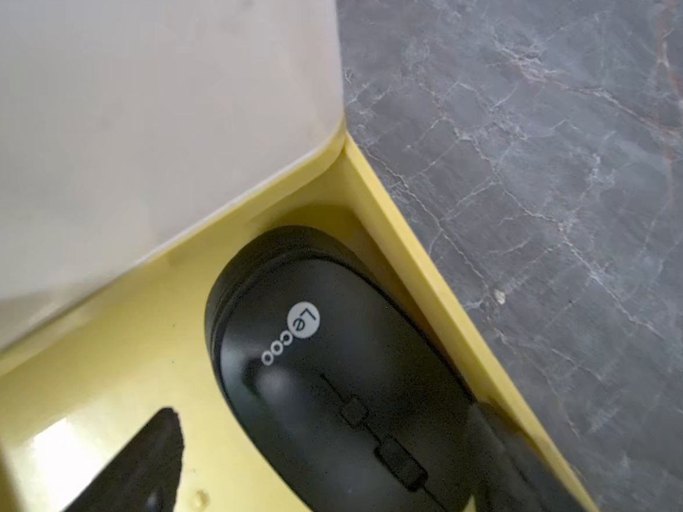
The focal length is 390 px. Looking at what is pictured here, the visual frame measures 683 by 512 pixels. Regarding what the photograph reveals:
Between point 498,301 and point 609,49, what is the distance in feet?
0.375

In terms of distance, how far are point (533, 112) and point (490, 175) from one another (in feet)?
0.106

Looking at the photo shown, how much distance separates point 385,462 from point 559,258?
0.313 feet

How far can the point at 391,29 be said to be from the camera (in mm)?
174

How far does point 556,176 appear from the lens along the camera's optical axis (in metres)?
0.159

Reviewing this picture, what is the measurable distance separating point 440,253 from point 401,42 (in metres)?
0.092

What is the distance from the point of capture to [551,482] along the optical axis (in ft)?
0.253

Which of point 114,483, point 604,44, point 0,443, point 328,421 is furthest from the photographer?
point 604,44

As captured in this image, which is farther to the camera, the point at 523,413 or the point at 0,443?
the point at 0,443

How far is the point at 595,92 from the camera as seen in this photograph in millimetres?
165

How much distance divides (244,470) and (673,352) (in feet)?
0.499

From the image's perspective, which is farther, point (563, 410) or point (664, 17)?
point (664, 17)

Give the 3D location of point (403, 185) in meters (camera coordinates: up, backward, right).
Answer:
(0.028, -0.161, 0.025)

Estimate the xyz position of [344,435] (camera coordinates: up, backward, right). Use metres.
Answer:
(-0.045, -0.113, 0.000)

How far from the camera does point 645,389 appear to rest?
0.477 feet

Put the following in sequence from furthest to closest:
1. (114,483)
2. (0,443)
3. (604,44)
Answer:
1. (604,44)
2. (0,443)
3. (114,483)

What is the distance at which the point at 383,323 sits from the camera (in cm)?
11.7

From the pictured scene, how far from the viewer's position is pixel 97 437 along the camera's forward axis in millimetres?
144

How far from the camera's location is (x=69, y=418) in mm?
145

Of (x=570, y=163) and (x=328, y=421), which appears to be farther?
(x=570, y=163)

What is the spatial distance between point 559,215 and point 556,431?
0.234ft

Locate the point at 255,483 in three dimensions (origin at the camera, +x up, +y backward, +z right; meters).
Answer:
(-0.072, -0.142, -0.030)

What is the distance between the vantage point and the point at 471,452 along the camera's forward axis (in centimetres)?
10.1
